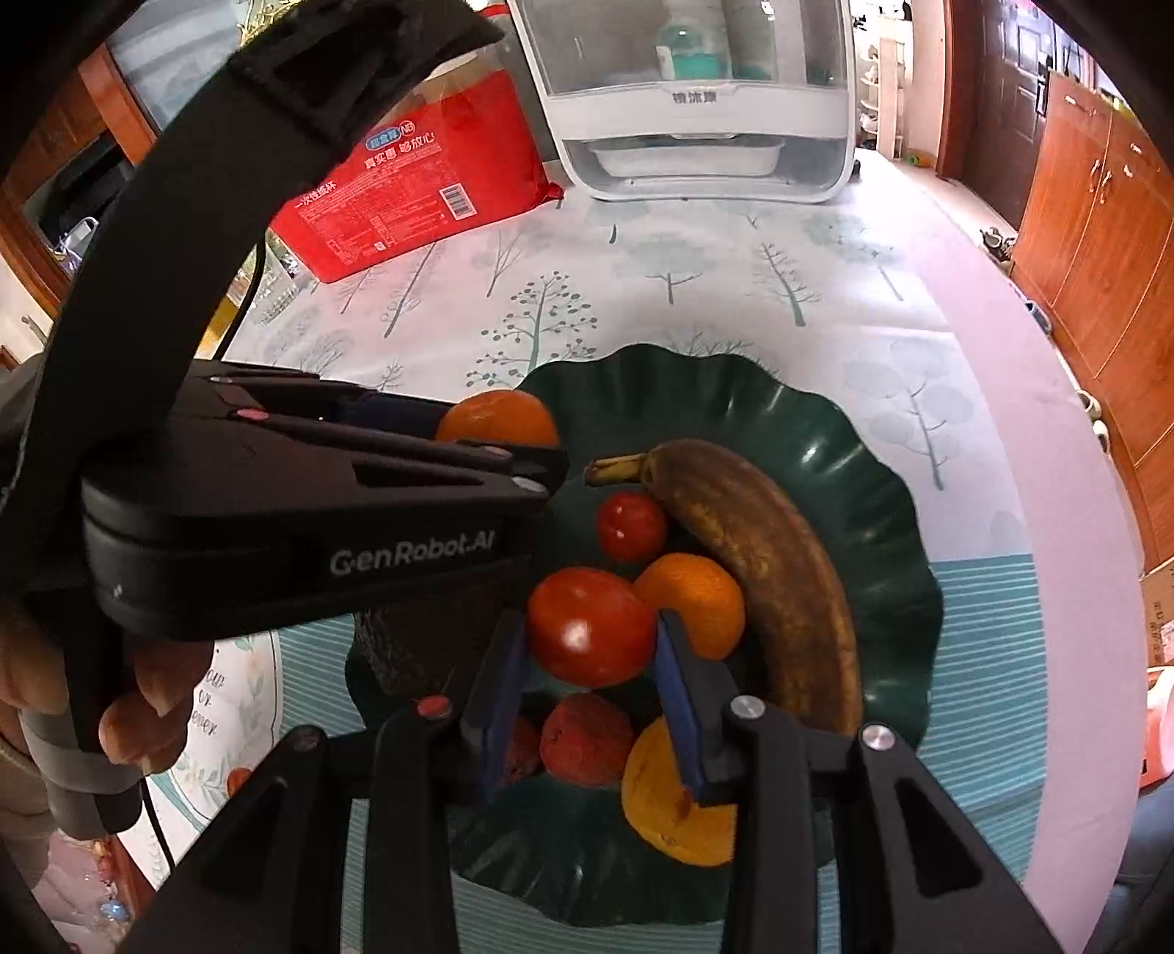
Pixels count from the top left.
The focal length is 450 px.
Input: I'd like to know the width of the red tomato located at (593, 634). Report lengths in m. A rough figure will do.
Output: Roughly 0.03m.
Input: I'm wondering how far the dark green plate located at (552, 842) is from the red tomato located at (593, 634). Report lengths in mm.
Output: Roughly 97mm.
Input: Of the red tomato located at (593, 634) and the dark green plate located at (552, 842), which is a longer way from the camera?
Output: The dark green plate.
